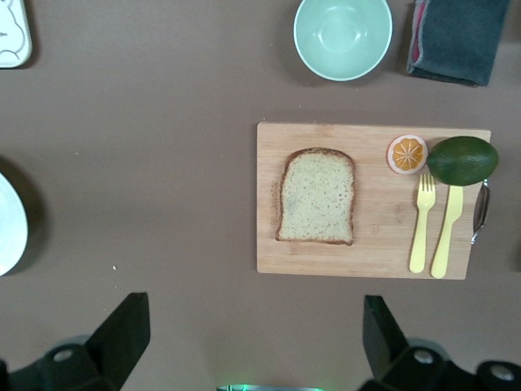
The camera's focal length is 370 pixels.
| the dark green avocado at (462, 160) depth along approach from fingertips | 0.30 m. |
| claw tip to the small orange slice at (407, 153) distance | 0.41 m. |
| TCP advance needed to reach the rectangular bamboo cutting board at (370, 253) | 0.39 m. |
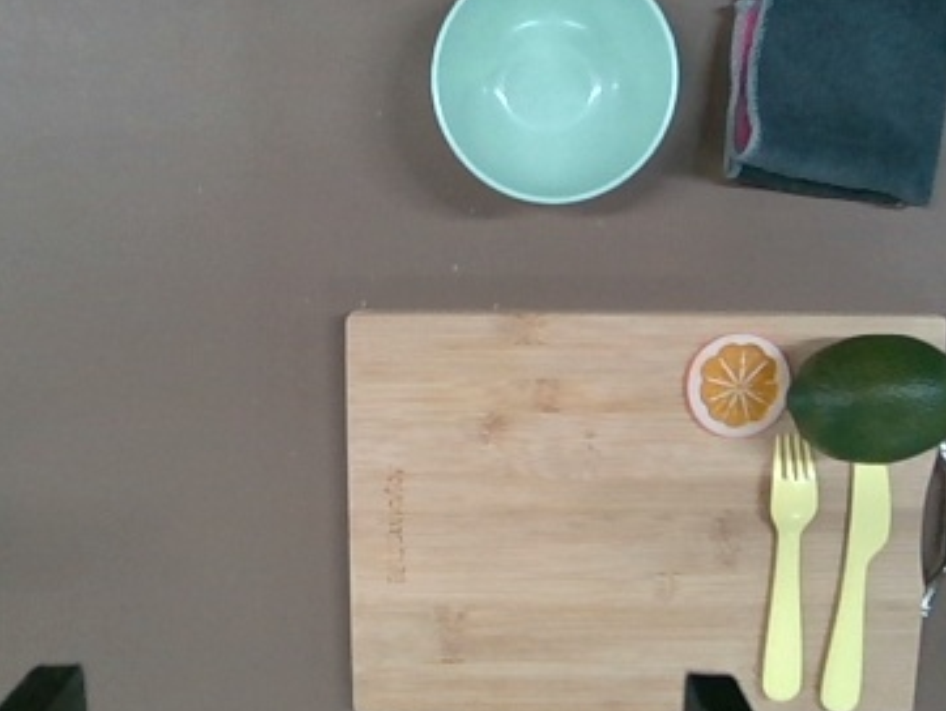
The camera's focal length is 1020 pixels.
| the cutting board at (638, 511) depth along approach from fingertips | 0.40 m. |
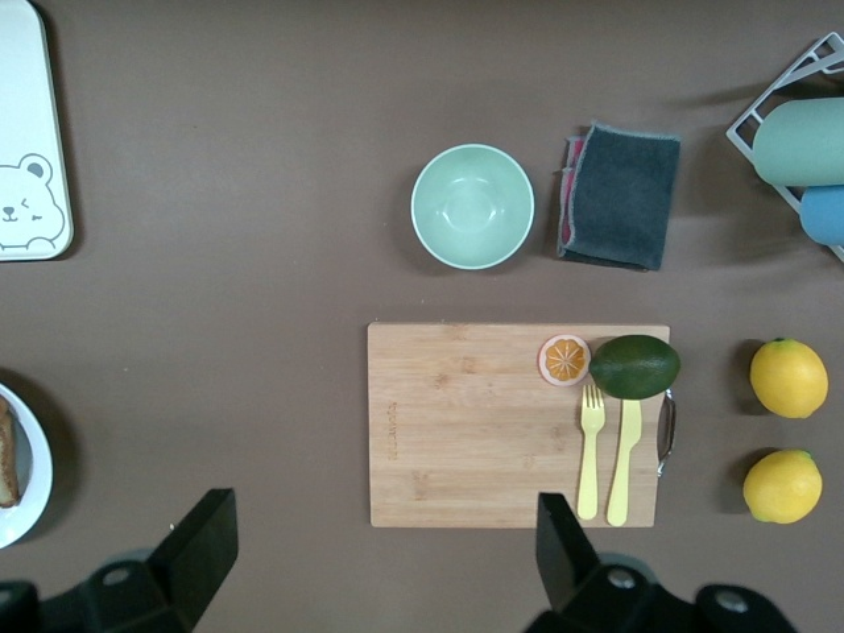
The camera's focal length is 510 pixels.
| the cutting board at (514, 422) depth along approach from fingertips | 0.40 m. |
